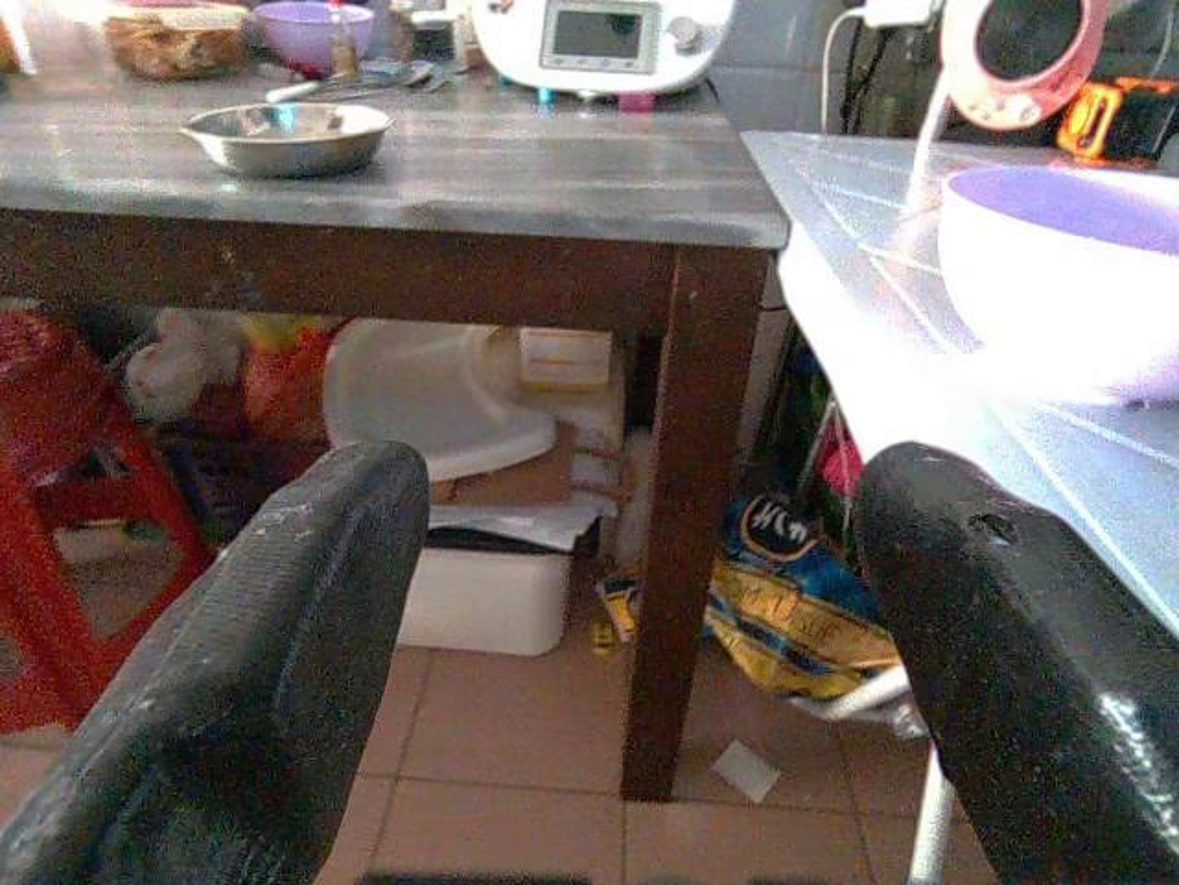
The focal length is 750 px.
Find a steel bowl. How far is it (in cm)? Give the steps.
Location: (325, 148)
Opposite edges: (196, 140), (380, 140)
Span in the image = 380 - 196 = 184 px
Actual span ≈ 11.7 cm
Distance from the camera = focal length × actual span / span in the image = 750 × 11.7 / 184 = 47.7 cm
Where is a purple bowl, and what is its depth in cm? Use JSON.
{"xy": [284, 32], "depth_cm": 87.0}
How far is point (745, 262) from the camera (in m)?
0.49
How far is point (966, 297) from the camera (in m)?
0.28
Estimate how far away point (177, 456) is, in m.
1.12
